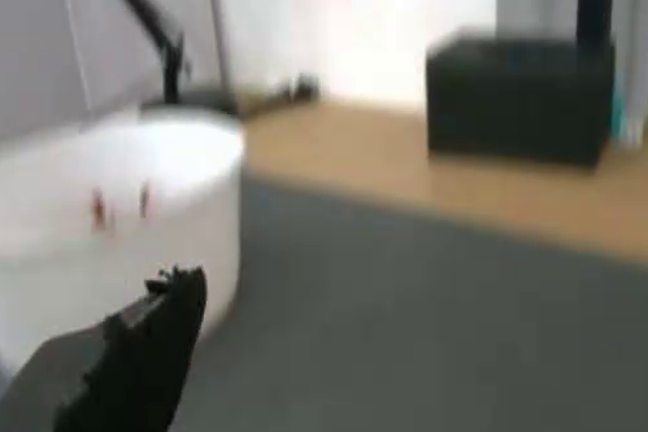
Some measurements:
> real length of the black rectangular box?
Probably 0.210 m.
> depth of the black rectangular box
I'd estimate 0.721 m.
